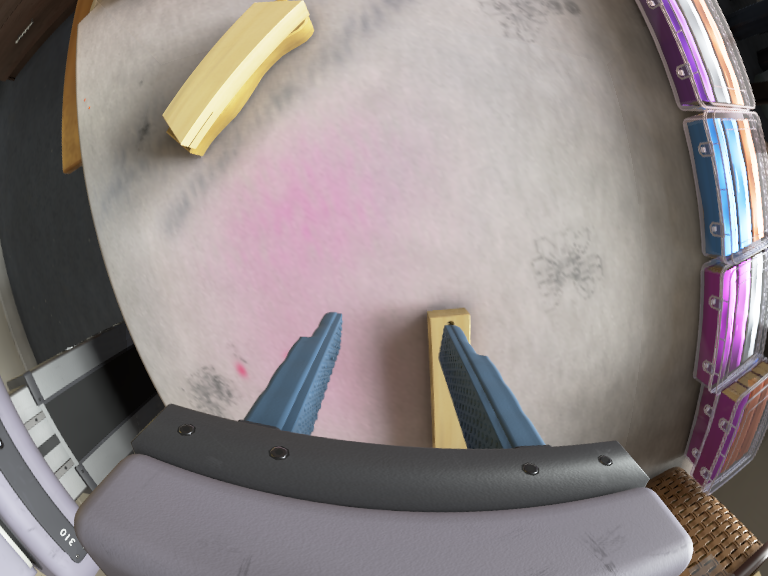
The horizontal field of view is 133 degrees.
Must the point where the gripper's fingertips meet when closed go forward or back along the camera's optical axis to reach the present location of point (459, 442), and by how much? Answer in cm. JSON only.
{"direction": "forward", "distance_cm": 9.0}

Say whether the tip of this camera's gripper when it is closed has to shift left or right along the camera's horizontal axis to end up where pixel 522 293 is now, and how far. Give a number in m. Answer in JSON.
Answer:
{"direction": "right", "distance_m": 0.122}

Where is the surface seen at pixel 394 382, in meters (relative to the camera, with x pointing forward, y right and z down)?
(0.304, 0.010, 0.090)

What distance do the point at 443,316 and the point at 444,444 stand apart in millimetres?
134

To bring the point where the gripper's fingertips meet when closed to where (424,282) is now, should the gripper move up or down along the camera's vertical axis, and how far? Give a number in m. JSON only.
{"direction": "up", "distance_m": 0.035}

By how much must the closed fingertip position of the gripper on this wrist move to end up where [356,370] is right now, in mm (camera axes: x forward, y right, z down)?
(96, -31, 46)

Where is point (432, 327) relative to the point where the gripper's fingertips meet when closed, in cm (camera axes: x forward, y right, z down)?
(6.3, 3.5, 0.2)

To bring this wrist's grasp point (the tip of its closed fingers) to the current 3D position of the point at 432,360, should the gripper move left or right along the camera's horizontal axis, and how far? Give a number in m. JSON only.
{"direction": "right", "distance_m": 0.037}

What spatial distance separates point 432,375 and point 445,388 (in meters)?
0.02

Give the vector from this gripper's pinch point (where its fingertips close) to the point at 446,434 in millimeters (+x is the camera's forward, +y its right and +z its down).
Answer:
(88, 56, 111)

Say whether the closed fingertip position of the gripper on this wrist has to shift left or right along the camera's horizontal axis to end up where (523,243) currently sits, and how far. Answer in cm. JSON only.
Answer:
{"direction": "right", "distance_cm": 11.9}

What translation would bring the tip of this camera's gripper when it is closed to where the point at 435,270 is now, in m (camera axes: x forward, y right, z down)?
(0.074, 0.039, -0.046)

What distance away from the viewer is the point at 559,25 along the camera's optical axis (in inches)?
8.76

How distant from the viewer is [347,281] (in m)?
0.28

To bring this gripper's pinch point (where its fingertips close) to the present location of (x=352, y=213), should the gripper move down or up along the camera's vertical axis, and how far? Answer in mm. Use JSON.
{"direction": "up", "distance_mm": 93}

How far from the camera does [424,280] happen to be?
11.11 inches

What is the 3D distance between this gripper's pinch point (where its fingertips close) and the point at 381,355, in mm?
97

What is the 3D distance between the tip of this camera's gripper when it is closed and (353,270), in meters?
0.09

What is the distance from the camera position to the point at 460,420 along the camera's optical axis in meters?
0.14
